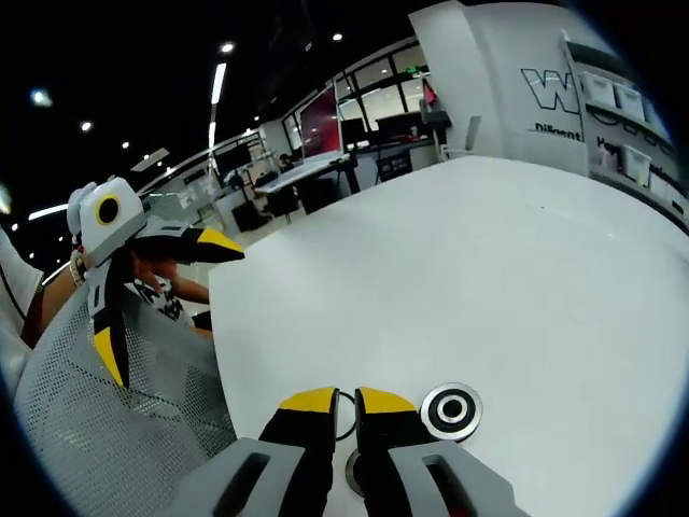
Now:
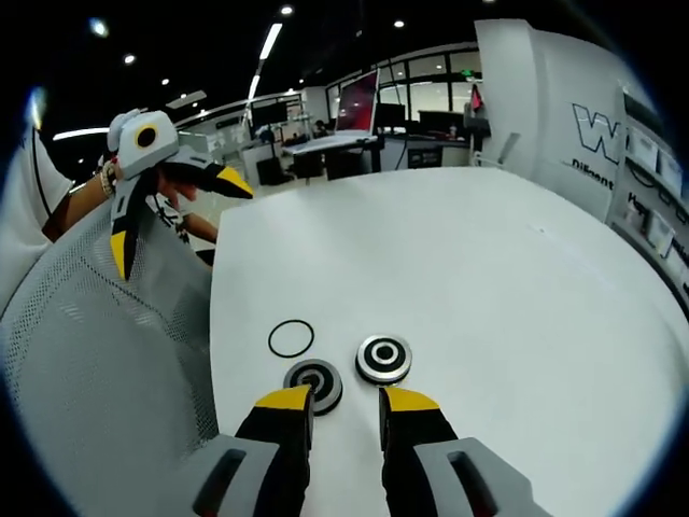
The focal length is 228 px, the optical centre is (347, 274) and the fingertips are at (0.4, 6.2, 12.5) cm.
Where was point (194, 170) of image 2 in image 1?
[170, 241]
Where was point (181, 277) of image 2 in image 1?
[182, 360]
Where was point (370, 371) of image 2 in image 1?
[436, 430]
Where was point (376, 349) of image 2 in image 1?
[442, 405]
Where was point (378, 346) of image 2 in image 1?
[444, 401]
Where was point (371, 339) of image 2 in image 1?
[435, 393]
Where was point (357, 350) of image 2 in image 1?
[420, 406]
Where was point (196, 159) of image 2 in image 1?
[169, 228]
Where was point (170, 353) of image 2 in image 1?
[190, 442]
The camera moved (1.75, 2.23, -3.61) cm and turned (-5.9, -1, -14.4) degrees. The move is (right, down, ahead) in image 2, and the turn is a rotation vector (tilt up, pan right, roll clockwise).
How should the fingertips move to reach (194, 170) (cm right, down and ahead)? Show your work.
Same point in image 1: (170, 241)
Lens distortion: too large to triangulate
Depth by eye ≈ 18.7 cm
Right of the camera ≈ -16.6 cm
Down from the camera ≈ -11.2 cm
Offset = (right, down, depth) - fingertips = (-16.6, -11.2, 18.7) - (0.4, 6.2, 12.5) = (-17.0, -17.4, 6.2) cm
If I closed now, would that point be between the fingertips? no
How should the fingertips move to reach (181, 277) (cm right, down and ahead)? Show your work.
Same point in image 1: (182, 360)
Lens distortion: too large to triangulate
Depth by eye ≈ 24.2 cm
Right of the camera ≈ -21.8 cm
Down from the camera ≈ 0.4 cm
Offset = (right, down, depth) - fingertips = (-21.8, 0.4, 24.2) - (0.4, 6.2, 12.5) = (-22.2, -5.8, 11.7) cm
If I closed now, would that point be between the fingertips? no
